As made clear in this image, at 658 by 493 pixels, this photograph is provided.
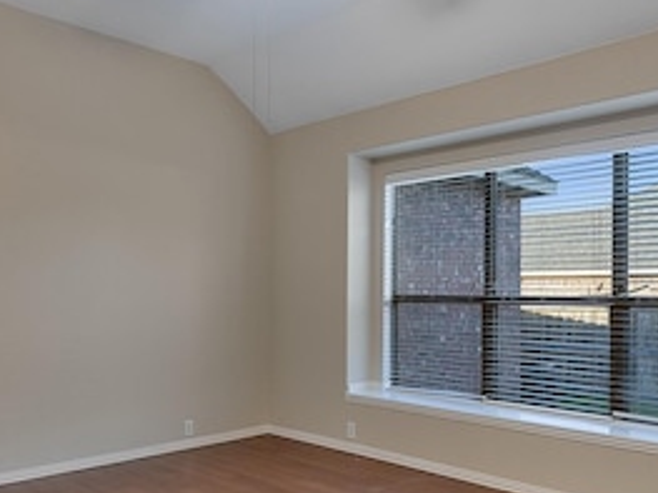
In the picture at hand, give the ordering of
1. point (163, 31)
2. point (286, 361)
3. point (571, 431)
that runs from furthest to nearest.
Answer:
point (286, 361)
point (163, 31)
point (571, 431)

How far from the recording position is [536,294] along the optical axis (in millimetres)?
4559

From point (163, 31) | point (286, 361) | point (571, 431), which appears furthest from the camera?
point (286, 361)

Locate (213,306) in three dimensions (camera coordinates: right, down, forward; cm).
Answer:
(-99, 53, 547)

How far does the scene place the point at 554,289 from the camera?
4.46 m

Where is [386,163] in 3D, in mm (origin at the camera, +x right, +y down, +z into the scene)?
(477, -671, 5457)

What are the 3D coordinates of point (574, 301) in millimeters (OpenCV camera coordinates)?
(1640, 383, 4328)

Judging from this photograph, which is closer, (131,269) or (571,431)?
(571,431)

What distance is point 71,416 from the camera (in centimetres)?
452

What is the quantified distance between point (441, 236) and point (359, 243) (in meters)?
0.70

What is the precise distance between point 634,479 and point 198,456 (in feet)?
10.1

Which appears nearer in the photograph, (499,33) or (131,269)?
(499,33)

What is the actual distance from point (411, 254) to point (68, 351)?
2774 millimetres

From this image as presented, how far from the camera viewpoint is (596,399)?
418 centimetres

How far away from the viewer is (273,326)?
5.88m

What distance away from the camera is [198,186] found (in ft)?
17.8

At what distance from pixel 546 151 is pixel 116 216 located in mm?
3138

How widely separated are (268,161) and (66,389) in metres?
2.70

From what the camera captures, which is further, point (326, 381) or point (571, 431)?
point (326, 381)

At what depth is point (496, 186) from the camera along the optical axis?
16.0 feet

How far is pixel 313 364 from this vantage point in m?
5.51

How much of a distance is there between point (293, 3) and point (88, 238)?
2.19 meters

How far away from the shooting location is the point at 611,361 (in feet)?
13.5
